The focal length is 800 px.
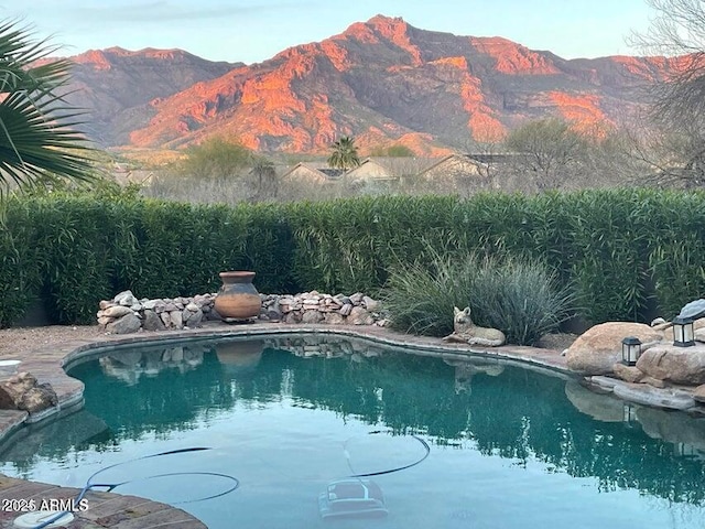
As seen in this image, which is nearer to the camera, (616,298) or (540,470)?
(540,470)

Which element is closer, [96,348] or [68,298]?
[96,348]

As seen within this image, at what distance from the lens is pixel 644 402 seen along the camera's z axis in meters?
6.73

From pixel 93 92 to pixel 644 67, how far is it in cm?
6739

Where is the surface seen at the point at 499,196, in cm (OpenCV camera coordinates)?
(200, -92, 1085)

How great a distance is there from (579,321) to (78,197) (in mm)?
7448

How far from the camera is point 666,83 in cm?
1652

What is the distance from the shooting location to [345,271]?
12547 millimetres

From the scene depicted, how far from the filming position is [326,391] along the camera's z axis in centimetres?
777

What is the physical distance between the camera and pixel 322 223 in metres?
13.0

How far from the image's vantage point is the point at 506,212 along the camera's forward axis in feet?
34.4

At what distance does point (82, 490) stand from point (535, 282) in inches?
253

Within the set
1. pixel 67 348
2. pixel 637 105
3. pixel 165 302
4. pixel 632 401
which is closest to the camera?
pixel 632 401

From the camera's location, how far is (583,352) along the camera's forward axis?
306 inches

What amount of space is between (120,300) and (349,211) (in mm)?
3764

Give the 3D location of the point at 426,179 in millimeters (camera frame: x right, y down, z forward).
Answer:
(3871, -4444, 41469)

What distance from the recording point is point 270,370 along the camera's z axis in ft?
29.0

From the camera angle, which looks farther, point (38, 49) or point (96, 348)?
point (96, 348)

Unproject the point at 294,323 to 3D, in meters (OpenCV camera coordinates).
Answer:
(-0.86, 0.87, 11.78)

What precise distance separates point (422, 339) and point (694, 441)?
4.31 m

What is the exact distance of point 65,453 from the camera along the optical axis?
5.52 meters

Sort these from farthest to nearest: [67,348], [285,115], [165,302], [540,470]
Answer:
[285,115]
[165,302]
[67,348]
[540,470]

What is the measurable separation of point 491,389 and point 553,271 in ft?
9.60
